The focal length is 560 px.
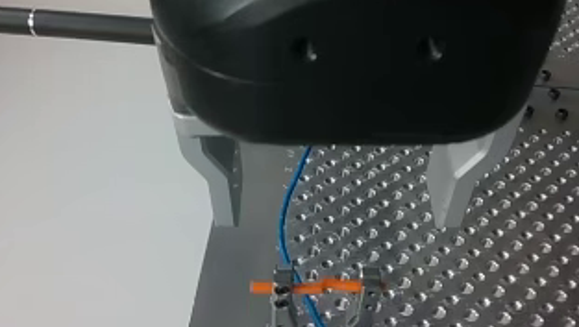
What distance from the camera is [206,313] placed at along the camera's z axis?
1.121ft

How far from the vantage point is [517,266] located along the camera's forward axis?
0.375m

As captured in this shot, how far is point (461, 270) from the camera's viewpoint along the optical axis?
1.215 feet

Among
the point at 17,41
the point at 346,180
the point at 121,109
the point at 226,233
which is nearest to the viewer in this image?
the point at 226,233

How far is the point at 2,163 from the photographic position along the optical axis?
0.461 metres

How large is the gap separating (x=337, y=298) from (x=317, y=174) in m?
0.113

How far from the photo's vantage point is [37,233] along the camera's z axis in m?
0.407

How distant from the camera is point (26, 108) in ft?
1.707

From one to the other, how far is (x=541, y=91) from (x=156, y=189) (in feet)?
1.181

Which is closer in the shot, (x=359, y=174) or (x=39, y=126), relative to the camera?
(x=359, y=174)

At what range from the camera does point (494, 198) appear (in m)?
0.420

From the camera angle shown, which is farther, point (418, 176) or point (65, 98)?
point (65, 98)

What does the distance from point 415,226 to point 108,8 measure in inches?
65.79

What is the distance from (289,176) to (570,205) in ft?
0.693

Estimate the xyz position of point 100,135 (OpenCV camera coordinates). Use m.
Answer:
(-0.164, -0.024, 0.493)

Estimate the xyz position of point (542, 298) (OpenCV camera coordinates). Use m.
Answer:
(0.162, 0.086, 0.356)

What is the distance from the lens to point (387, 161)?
0.447 metres
